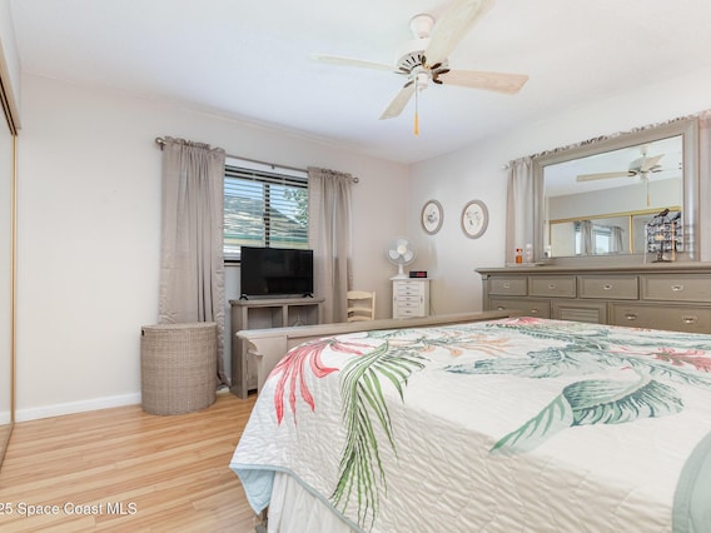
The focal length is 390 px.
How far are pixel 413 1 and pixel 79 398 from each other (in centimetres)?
358

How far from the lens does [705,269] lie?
2.46 metres

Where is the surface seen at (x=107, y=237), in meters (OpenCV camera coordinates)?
(-1.99, -0.24, 3.21)

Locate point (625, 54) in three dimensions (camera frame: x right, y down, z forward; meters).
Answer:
(1.83, -1.44, 2.61)

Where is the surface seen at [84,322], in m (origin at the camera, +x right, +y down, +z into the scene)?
(-2.10, 0.43, 3.11)

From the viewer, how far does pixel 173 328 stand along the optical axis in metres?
3.04

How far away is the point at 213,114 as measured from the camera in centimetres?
369

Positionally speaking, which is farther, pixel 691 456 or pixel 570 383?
pixel 570 383

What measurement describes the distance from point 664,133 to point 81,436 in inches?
182

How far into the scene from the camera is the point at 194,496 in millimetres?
1798

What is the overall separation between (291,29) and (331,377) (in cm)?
222

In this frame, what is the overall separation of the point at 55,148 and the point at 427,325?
10.0 feet

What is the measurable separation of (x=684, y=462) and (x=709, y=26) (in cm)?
298

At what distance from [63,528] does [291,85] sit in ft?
9.78

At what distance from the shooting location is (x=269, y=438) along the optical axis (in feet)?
4.44

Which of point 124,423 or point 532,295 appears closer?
point 124,423

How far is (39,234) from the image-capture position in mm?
2958

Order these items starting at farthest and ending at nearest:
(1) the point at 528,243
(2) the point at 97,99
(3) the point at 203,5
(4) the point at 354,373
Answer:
(1) the point at 528,243
(2) the point at 97,99
(3) the point at 203,5
(4) the point at 354,373

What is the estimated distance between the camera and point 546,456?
2.01 ft

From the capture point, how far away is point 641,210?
121 inches

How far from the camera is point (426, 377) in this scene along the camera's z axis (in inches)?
38.1

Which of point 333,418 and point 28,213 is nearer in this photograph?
point 333,418

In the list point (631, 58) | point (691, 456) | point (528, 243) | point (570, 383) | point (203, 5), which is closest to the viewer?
point (691, 456)
